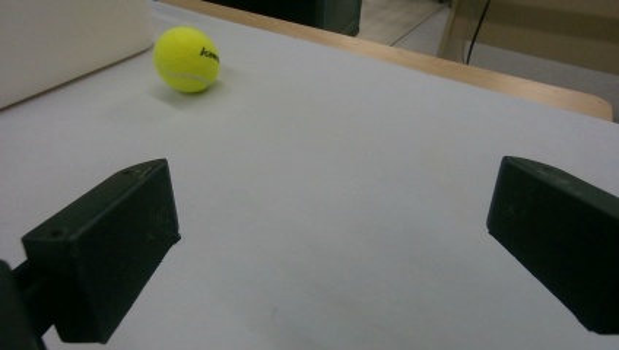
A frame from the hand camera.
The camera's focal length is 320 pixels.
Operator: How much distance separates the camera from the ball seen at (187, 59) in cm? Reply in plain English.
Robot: From the viewpoint of this photo, the ball seen at (187, 59) is 31.4 centimeters away.
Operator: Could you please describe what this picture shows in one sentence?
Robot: A yellow tennis ball rests on a white surface near a pale object at the left, with the two dark fingers of a gripper in the foreground.
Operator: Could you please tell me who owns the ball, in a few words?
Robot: Sorry, the photo can't tell.
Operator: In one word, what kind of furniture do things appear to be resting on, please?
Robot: Table
